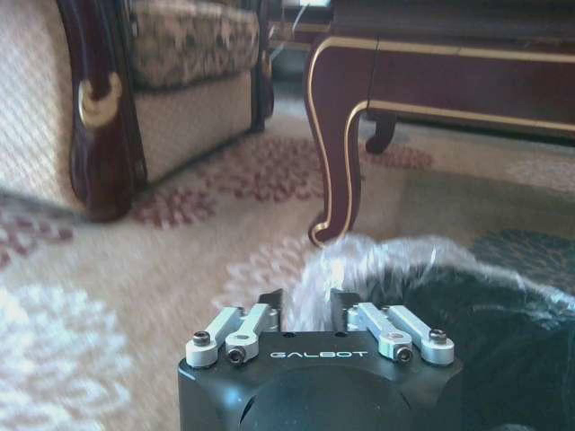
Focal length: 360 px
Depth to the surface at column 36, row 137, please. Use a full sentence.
The range from the camera to the surface at column 36, row 137 is 67.0 centimeters.
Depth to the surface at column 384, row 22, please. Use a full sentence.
The range from the camera to the surface at column 384, row 22 is 53.2 centimeters.
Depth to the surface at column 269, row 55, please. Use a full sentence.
The range from the camera to the surface at column 269, row 55 is 132.2 centimeters.
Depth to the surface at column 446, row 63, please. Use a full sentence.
The range from the camera to the surface at column 446, row 63 is 53.2 centimeters.
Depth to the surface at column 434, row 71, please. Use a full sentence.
The range from the camera to the surface at column 434, row 71 is 54.2 centimeters.
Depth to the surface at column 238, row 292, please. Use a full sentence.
The range from the camera to the surface at column 238, row 292 is 62.5 centimeters.
